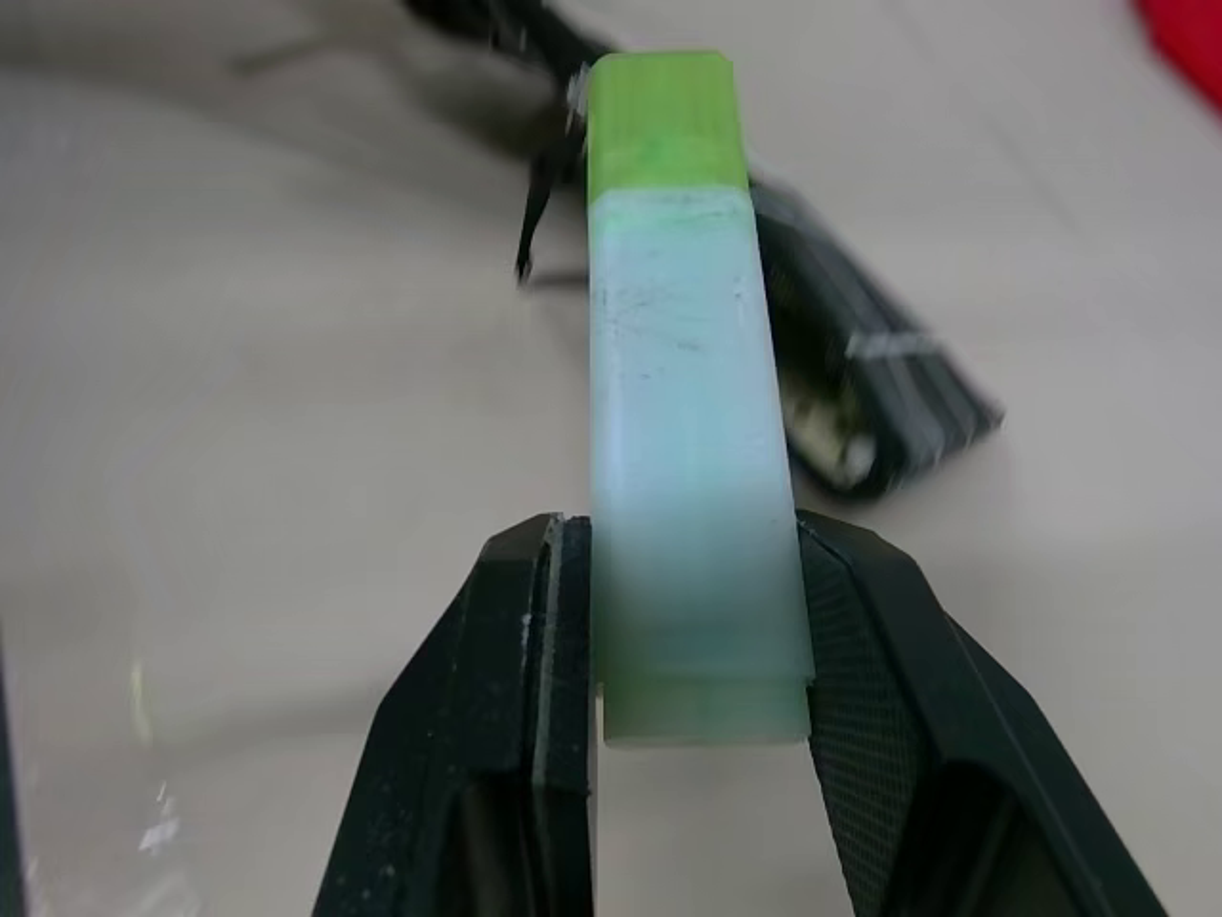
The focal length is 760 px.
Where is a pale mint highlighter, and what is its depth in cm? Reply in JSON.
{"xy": [701, 635], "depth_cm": 8.2}
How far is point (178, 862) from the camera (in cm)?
15.7
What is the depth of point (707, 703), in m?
0.079
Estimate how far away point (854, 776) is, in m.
0.070
